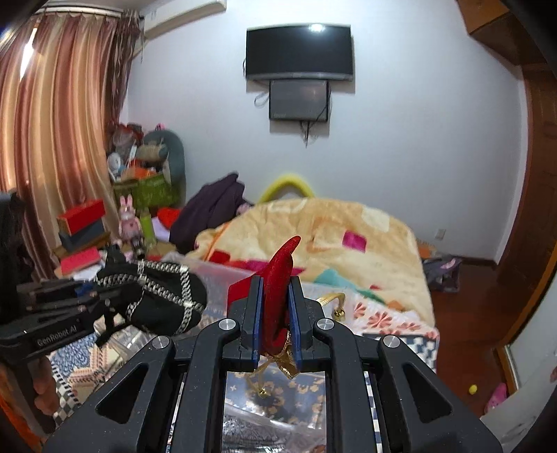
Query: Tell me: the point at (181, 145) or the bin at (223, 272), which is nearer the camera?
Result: The bin at (223, 272)
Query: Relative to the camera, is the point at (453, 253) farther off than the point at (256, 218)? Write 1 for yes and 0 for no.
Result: 1
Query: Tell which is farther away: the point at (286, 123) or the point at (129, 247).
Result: The point at (286, 123)
